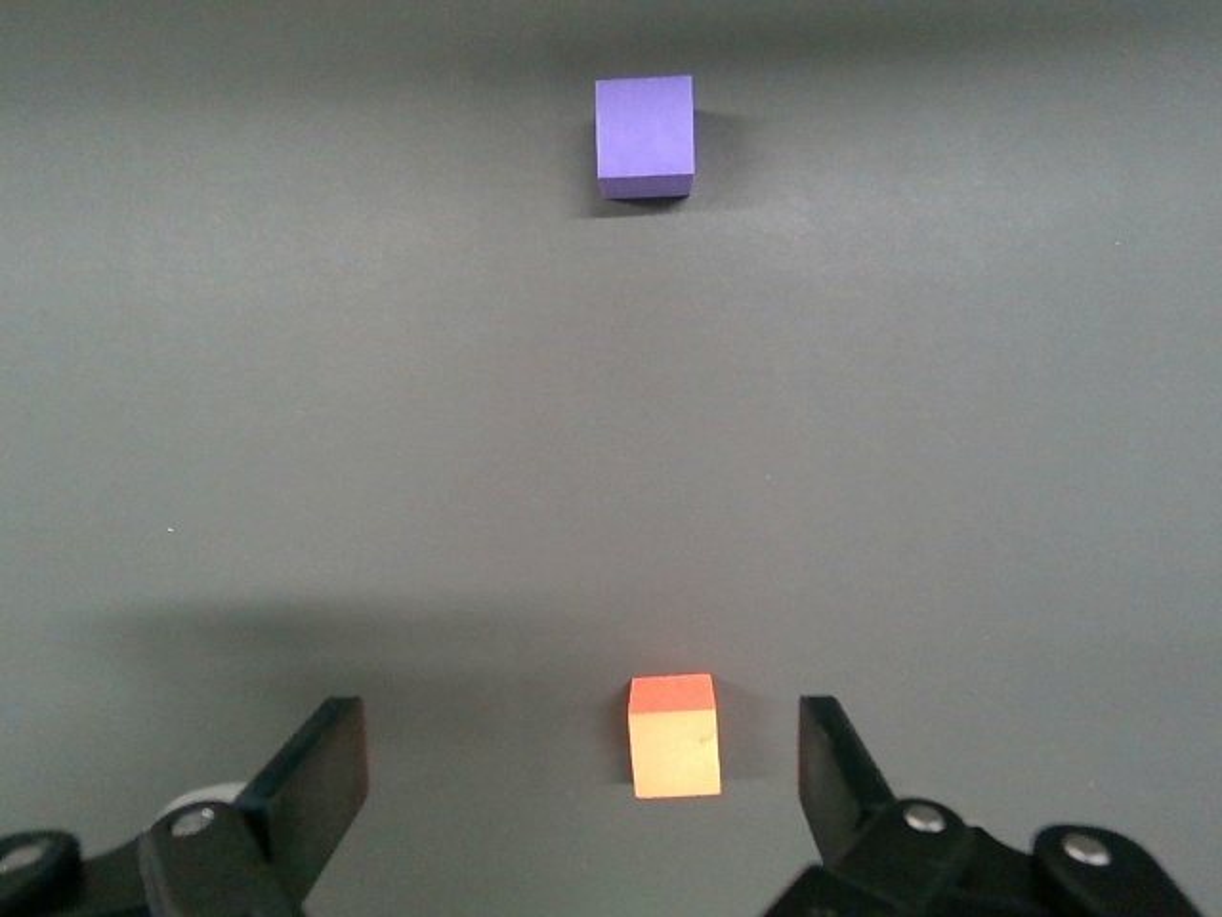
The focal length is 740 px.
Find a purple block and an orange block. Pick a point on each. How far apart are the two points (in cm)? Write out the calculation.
Purple block: at (644, 132), depth ≈ 46.4 cm
Orange block: at (674, 736), depth ≈ 50.9 cm
Difference across the image ≈ 39.7 cm
Depth difference = 50.9 - 46.4 = 4.5 cm
Total distance = √(difference across the image² + depth difference²) = √(39.7² + 4.5²) = 40.0 cm
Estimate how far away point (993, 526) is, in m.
0.54
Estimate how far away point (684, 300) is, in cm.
52.9
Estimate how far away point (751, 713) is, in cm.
56.3
